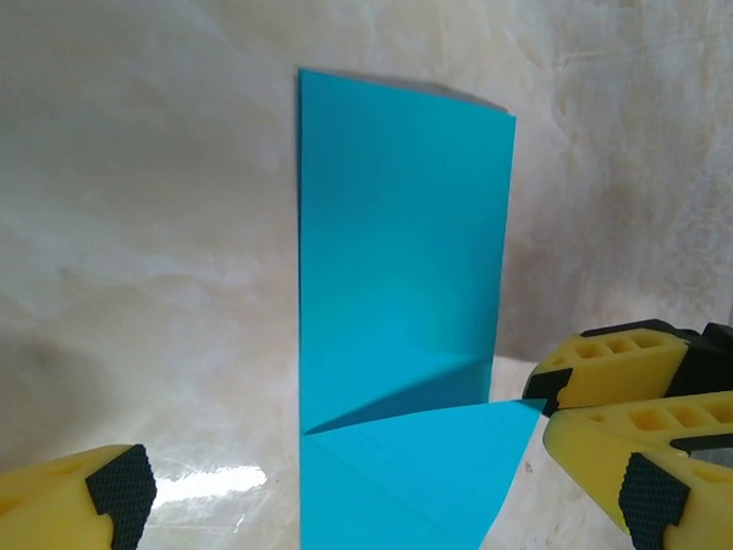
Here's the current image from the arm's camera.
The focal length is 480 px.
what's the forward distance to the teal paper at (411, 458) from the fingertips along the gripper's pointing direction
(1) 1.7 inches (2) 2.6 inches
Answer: 2
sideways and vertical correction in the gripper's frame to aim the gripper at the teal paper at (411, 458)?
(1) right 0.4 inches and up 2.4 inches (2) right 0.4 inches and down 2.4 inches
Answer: 2
